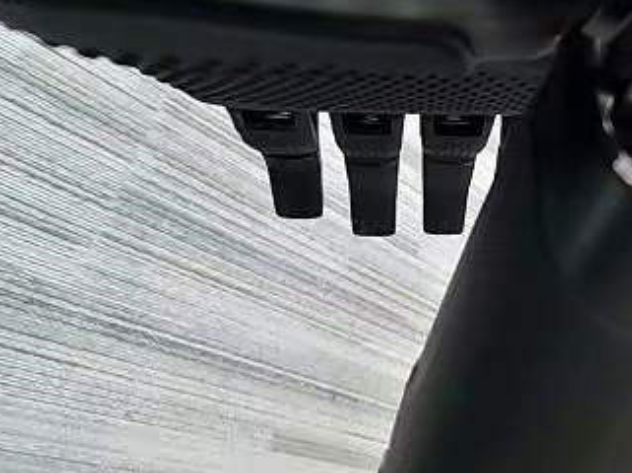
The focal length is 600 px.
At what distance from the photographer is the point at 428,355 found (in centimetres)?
7.8

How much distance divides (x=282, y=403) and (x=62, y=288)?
30.1 centimetres

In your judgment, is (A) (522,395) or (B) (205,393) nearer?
(A) (522,395)

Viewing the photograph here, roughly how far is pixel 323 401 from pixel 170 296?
0.883 feet

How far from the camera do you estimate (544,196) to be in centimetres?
5.8

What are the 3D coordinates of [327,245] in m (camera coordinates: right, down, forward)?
(0.018, 0.012, 0.835)

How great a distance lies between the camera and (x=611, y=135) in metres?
0.055

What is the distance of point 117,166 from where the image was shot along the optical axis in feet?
2.230

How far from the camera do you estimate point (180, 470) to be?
0.741 m

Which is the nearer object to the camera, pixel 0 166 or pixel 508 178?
pixel 508 178

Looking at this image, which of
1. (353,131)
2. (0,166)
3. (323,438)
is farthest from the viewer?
(323,438)

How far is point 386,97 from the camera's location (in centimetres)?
8.6

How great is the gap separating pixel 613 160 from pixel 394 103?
4.1cm

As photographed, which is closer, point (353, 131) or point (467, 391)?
point (467, 391)

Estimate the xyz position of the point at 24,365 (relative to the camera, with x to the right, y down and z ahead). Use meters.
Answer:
(-0.275, 0.125, 0.653)

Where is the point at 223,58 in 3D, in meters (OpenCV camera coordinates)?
(-0.010, -0.021, 0.073)

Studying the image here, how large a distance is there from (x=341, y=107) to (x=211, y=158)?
65.8cm

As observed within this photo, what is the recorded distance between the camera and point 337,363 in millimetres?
859

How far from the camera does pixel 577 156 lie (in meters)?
0.056

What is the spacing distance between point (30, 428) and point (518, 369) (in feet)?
2.259

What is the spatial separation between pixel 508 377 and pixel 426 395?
0.014m

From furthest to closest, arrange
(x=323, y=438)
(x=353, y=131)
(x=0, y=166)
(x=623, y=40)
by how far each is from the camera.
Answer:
(x=323, y=438)
(x=0, y=166)
(x=353, y=131)
(x=623, y=40)

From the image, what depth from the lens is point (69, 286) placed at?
666 millimetres
